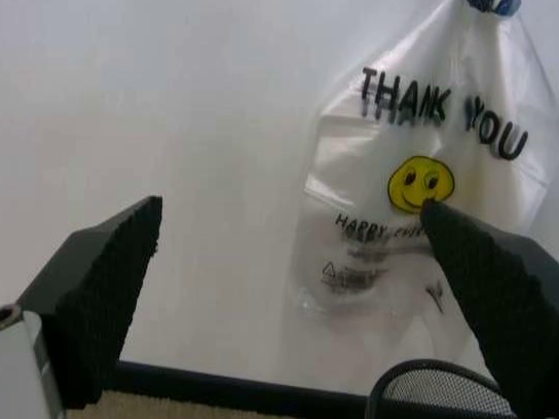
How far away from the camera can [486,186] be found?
440mm

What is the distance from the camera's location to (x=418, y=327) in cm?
57.3

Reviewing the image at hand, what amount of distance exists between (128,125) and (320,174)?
268 mm

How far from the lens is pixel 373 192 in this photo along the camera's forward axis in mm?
451

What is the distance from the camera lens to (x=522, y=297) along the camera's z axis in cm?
8.2

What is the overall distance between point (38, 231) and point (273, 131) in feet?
1.232

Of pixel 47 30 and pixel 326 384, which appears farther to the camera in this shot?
pixel 326 384

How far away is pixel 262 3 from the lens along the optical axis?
16.43 inches

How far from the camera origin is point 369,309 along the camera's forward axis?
20.29 inches

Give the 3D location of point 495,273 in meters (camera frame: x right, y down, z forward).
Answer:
(0.058, 0.013, 0.091)

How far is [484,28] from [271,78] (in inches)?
10.36

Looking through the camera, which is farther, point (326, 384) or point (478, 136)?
point (326, 384)

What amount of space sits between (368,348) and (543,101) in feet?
1.203

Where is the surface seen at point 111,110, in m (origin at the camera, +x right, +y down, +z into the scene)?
(-0.229, -0.102, 0.442)

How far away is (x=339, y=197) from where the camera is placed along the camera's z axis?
1.484ft

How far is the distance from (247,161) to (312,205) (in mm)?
104

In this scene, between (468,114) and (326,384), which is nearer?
(468,114)

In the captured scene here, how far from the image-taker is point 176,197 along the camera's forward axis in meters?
0.483

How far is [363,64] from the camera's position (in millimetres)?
442

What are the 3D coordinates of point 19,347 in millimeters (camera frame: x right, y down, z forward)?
(-52, 21, 63)

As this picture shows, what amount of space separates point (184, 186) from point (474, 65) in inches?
15.90
